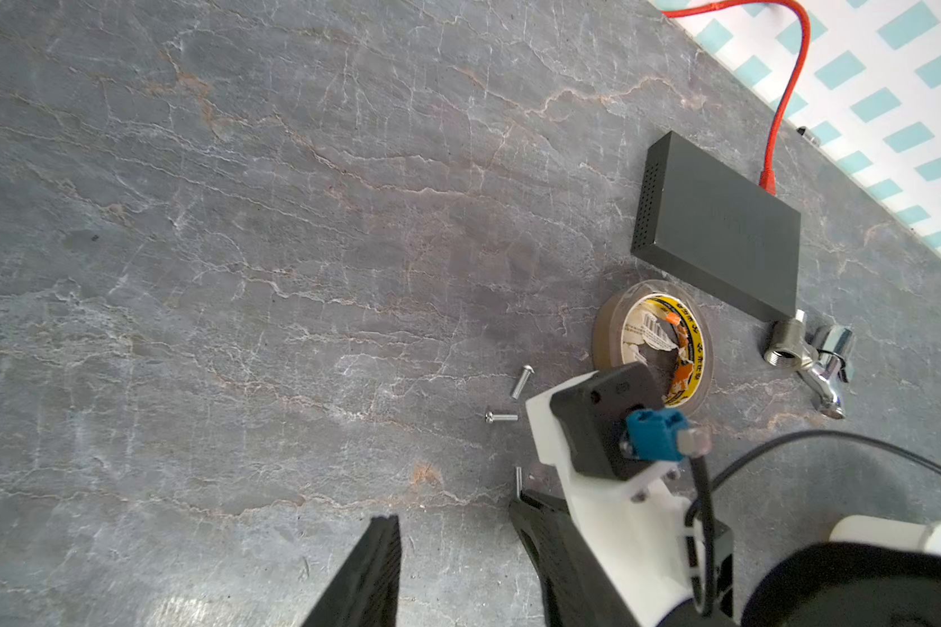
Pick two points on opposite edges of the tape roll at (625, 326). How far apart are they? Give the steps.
True size ≈ 10.0 cm
Edge pixels: (601, 307), (711, 368)
Size in the image = sqrt((711 - 601)^2 + (368 - 307)^2) = 126 px
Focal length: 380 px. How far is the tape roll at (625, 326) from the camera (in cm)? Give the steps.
Depth = focal length * true size / size in the image = 380 * 10.0 / 126 = 30.2 cm
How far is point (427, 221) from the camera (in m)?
0.255
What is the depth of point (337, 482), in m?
0.214
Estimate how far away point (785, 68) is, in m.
0.404
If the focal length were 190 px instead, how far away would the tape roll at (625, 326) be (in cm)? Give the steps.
Depth = focal length * true size / size in the image = 190 * 10.0 / 126 = 15.1 cm
